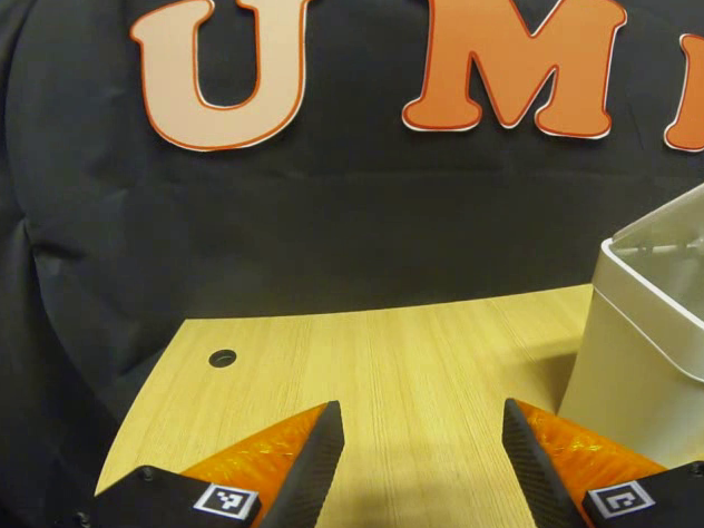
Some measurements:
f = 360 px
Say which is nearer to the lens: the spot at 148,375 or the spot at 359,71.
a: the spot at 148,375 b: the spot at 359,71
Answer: b
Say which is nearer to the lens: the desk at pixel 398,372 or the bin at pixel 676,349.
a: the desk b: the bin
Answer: b
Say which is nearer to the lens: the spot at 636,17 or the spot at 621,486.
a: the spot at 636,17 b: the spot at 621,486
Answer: b
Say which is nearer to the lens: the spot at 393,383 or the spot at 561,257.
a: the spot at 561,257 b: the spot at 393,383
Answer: b
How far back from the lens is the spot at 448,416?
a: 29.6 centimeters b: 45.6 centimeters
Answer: b
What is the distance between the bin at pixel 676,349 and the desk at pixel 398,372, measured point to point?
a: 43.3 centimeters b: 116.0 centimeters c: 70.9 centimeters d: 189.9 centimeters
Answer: a
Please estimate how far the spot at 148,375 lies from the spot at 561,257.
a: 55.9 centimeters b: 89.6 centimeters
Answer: b
